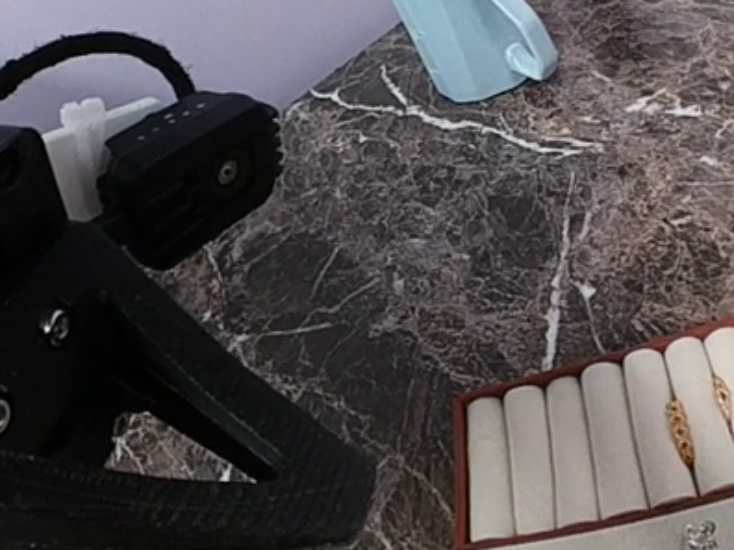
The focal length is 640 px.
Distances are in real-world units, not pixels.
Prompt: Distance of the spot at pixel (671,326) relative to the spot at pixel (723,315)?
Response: 2.2 centimetres.

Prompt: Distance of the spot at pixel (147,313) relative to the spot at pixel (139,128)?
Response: 7.1 centimetres.

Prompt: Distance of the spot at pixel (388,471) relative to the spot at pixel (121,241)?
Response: 15.1 centimetres.

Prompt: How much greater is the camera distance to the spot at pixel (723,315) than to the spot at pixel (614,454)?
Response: 3.3 centimetres.

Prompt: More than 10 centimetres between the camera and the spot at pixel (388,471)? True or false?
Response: True.

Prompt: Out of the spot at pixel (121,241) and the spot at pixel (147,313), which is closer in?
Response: The spot at pixel (147,313).

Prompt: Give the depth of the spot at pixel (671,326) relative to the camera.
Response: 23.5 centimetres.

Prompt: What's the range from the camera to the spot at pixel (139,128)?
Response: 16.0 centimetres.

